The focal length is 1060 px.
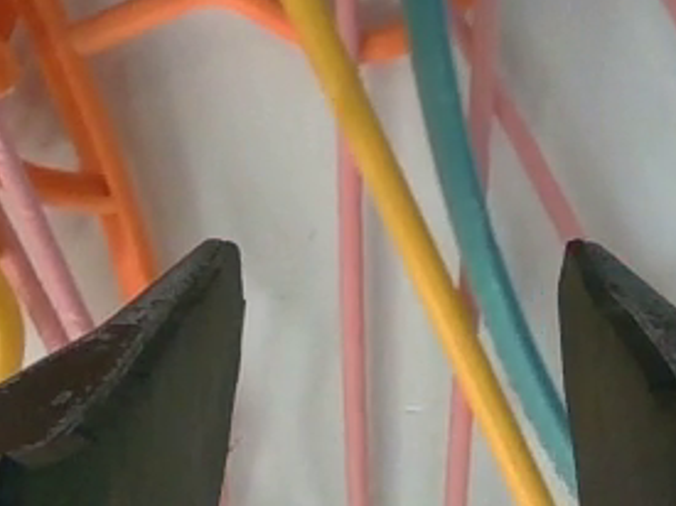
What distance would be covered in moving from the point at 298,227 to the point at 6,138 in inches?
2.31

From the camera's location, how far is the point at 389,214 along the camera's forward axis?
189 millimetres

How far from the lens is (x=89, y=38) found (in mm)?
204

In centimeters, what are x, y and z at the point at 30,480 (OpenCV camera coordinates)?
(-2.0, 1.5, 7.3)

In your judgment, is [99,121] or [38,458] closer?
[38,458]

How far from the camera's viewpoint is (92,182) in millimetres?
206

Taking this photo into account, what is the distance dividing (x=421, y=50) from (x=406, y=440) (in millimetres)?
79

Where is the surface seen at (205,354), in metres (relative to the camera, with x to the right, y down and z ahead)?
(-0.015, 0.011, 0.125)

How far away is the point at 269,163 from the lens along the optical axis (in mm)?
212

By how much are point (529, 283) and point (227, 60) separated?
0.075 meters

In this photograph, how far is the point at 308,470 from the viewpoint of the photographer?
0.721 feet

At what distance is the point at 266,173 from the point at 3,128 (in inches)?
2.04

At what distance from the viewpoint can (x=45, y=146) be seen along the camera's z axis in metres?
0.213

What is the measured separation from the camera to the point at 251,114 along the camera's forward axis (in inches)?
8.30

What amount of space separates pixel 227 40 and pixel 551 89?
0.065 meters

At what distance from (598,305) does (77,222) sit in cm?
12.7

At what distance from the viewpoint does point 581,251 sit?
5.46 inches

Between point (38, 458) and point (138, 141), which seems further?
point (138, 141)

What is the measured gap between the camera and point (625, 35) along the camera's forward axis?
0.204m

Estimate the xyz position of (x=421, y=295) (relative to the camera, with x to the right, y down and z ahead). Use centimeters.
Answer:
(1.6, 0.7, 19.5)

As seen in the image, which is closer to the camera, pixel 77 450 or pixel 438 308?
pixel 77 450
